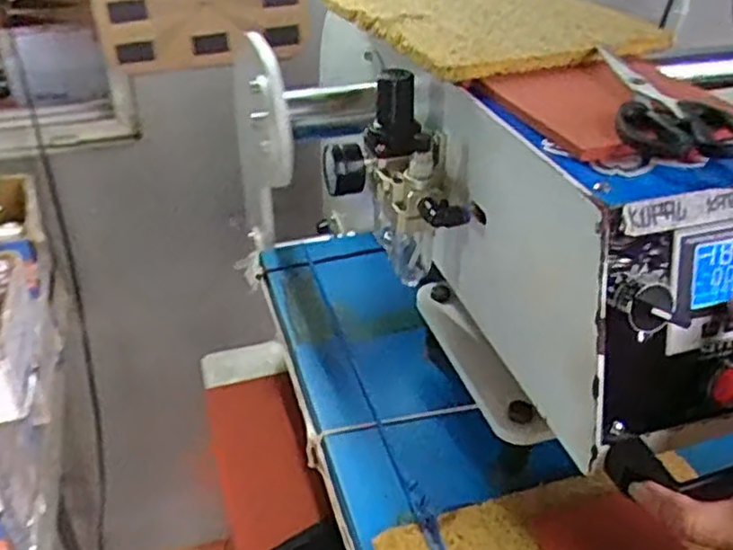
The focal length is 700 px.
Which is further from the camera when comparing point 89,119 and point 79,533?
point 79,533

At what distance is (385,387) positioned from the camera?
2.039ft

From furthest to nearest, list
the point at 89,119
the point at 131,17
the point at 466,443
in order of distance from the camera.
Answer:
the point at 89,119, the point at 131,17, the point at 466,443

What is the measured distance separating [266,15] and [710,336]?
2.675ft

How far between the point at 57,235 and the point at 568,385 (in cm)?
86.1

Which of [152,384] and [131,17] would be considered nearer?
[131,17]

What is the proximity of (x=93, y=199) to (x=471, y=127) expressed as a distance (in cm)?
87.2

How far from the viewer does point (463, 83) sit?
48.9 cm

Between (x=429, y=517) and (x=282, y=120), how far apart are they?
0.353 metres

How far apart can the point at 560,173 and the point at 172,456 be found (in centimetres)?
134.6

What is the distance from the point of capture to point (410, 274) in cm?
56.5

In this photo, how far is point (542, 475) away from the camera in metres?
0.515

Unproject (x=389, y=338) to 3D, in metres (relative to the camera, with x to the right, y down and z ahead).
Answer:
(0.022, 0.061, 0.679)

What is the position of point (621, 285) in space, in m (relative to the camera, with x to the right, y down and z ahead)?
(0.134, 0.005, 0.369)

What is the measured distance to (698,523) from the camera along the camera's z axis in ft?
1.187

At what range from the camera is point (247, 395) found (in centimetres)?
77.8

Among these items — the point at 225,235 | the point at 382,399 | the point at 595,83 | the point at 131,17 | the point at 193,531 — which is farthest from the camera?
the point at 193,531

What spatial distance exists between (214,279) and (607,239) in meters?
1.017

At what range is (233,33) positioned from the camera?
100.3 cm

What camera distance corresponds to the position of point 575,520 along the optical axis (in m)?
0.486

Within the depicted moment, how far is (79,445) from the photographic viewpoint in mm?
1288

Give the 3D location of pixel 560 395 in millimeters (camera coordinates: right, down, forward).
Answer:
(119, 74, 429)

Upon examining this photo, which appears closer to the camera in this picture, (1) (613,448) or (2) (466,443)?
(1) (613,448)
